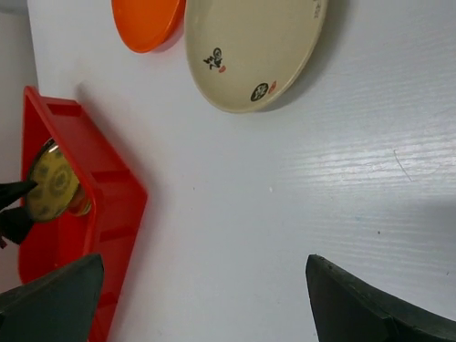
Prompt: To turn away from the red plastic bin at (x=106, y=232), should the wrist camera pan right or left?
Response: right

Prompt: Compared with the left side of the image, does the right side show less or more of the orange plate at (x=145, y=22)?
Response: less

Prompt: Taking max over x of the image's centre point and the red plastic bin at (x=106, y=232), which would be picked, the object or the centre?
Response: the centre

